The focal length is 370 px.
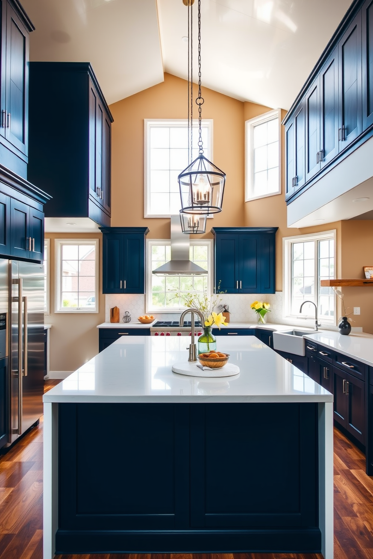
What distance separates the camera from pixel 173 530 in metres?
2.08

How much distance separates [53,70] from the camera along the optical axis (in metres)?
4.51

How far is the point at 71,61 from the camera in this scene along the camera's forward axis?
16.4 ft

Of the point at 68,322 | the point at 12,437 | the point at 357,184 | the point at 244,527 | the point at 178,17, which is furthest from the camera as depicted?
the point at 68,322

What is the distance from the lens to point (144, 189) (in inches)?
252

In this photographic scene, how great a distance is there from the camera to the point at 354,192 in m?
3.06

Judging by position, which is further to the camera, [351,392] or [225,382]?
[351,392]

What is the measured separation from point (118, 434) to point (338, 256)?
3.65m

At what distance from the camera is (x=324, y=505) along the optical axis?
2.00 m

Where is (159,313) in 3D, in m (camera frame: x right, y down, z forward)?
(-0.45, 0.57, 6.26)

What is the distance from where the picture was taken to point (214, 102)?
21.1ft

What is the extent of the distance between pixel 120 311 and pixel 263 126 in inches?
153

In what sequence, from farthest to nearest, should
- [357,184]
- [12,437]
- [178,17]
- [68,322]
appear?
[68,322] → [178,17] → [12,437] → [357,184]

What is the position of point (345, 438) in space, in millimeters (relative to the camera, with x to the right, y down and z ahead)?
(1548, 1556, 3654)

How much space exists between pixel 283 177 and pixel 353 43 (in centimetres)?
289

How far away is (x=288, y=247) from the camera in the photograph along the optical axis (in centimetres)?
580

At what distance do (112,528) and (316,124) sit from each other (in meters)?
3.93

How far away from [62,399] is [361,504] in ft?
6.91

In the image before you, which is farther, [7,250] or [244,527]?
[7,250]

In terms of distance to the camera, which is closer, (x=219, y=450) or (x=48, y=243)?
(x=219, y=450)

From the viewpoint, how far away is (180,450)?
2.10 metres

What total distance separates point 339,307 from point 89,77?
418 centimetres

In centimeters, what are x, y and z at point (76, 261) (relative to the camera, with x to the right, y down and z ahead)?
(-185, -31, 632)
